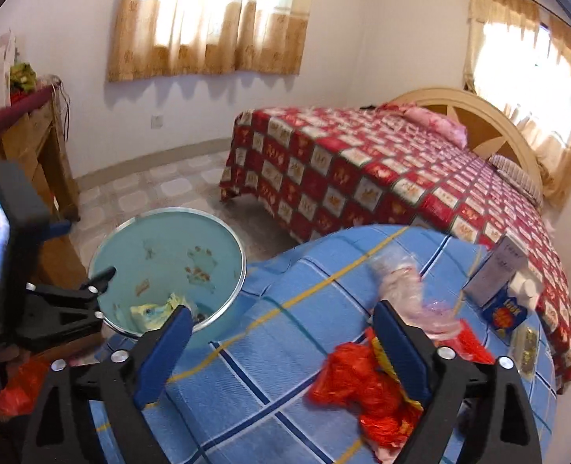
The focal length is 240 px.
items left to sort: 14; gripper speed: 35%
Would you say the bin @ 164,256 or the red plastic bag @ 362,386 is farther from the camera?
the bin
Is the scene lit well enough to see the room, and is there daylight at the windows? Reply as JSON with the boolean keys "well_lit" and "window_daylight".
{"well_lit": true, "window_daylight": true}
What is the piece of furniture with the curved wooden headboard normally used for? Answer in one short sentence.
It is normally used for sleeping or resting on.
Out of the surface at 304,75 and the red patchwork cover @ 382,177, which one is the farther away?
the surface at 304,75
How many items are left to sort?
There are 14 items left to sort.
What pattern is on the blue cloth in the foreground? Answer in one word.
Striped
